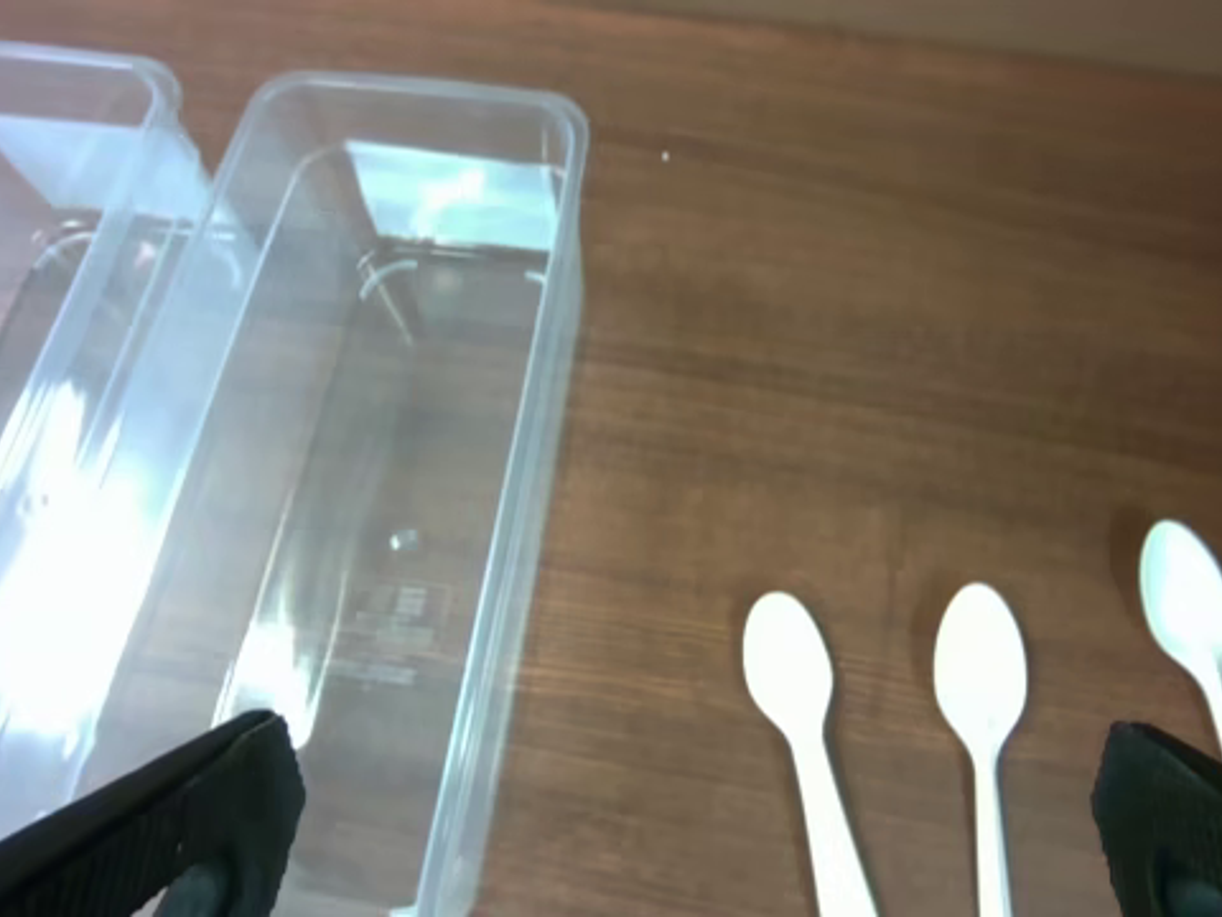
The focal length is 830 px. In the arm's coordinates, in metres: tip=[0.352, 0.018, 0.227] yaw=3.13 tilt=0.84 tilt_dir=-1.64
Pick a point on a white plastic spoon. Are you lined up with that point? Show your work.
White plastic spoon: pixel (1187, 599)
Spot straight below the gripper: (658, 795)
Gap right in the picture ≈ 0.217 m
Gap up in the picture ≈ 0.076 m
Picture right, in the arm's axes = (cos(yaw), sin(yaw)) = (cos(3.13), sin(3.13)) = (-1.000, 0.012)
Picture up, in the arm's axes = (-sin(yaw), cos(yaw)) = (-0.012, -1.000)
Move = gap right * picture right + gap up * picture up = 0.217 * (-1.000, 0.012) + 0.076 * (-0.012, -1.000) = (-0.218, -0.073) m
Target = tip + move = (0.352, 0.018) + (-0.218, -0.073) = (0.134, -0.055) m
Distance to move = sqrt((-0.218)^2 + (-0.073)^2) = 0.230 m
Lined up (within 0.02 m)? 0.230 >= 0.02, so no
